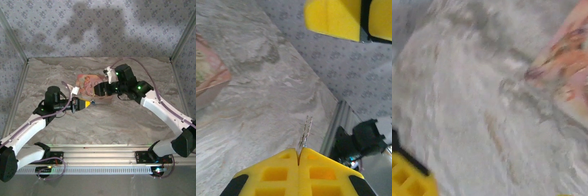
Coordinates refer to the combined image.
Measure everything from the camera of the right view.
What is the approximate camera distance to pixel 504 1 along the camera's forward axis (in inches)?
20.14

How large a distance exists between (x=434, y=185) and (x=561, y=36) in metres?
0.222

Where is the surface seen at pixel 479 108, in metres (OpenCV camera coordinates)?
(-0.017, 0.018, 0.455)

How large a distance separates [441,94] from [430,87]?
0.037 meters

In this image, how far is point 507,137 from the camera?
409 millimetres

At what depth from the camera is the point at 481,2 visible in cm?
54.5

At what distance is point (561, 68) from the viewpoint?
0.303 metres

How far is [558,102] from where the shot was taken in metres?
0.292

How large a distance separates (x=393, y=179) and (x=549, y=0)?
389 millimetres

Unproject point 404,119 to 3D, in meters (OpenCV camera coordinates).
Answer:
(-0.172, 0.043, 0.547)

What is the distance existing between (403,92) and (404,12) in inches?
8.93

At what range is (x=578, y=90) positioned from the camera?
0.937ft

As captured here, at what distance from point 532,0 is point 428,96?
25.6cm

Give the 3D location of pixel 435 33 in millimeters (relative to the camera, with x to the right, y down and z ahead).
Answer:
(-118, -137, 591)

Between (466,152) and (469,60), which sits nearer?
(466,152)

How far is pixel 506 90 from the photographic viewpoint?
0.439m

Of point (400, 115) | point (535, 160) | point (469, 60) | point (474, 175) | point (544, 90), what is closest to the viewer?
point (544, 90)

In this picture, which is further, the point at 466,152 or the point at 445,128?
the point at 445,128

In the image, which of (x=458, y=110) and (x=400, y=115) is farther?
(x=400, y=115)

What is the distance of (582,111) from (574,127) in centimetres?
9.1

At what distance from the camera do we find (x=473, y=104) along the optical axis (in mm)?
465

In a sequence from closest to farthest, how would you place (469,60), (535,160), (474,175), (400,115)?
(535,160)
(474,175)
(469,60)
(400,115)

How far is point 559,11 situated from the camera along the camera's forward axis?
1.440 feet
